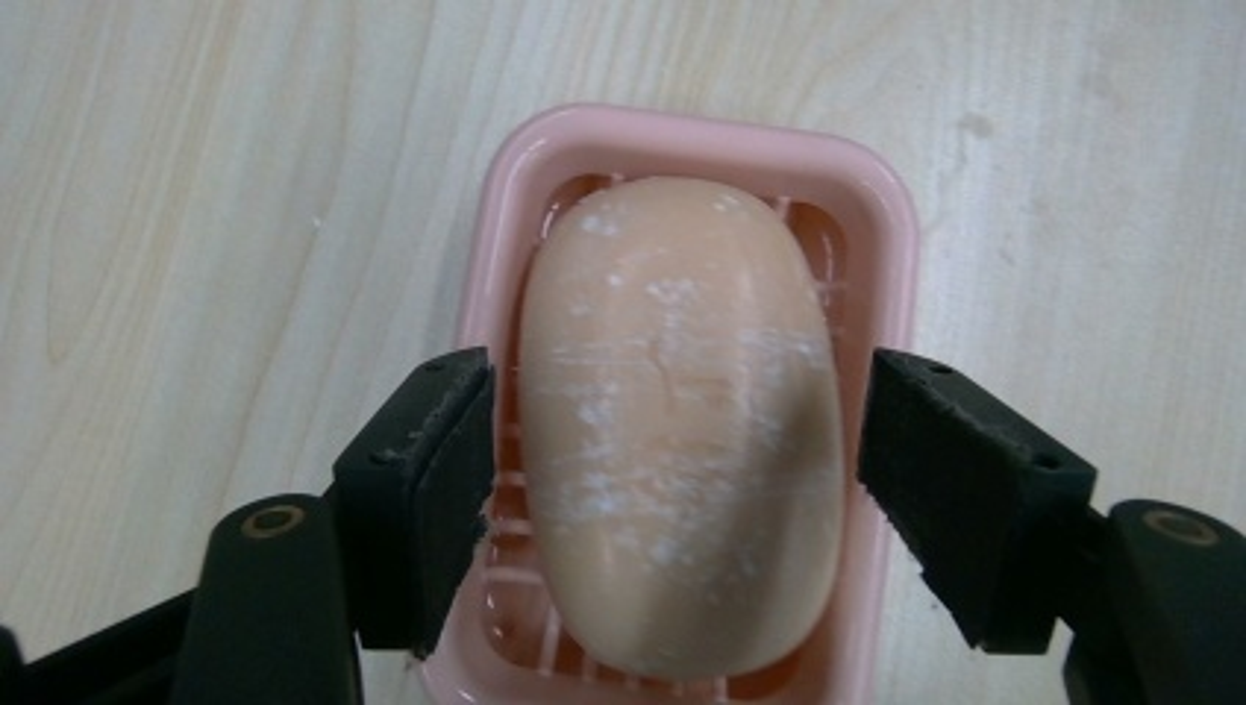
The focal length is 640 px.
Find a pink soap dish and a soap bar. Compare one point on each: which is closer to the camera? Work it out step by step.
Pink soap dish: at (506, 659), depth ≈ 12.6 cm
Soap bar: at (680, 439), depth ≈ 10.6 cm
Compare the depths: 10.6 < 12.6
Answer: soap bar
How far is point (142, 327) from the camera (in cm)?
15.6
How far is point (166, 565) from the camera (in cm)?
15.0
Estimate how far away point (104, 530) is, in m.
0.152
